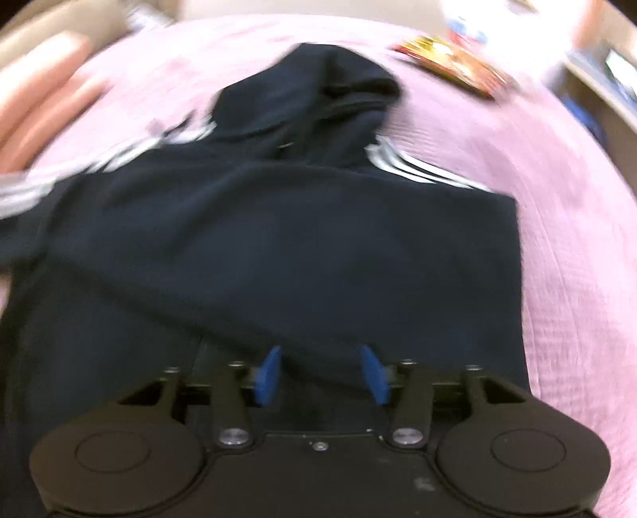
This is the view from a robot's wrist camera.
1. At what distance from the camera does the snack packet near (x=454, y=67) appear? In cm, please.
43.5 cm
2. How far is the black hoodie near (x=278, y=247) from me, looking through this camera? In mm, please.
208 mm
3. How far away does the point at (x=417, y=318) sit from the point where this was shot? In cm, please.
18.8 cm
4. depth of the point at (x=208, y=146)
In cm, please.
27.1 cm
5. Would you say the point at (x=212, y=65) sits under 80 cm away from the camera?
yes
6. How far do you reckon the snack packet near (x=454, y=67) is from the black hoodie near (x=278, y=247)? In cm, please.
54.2 cm
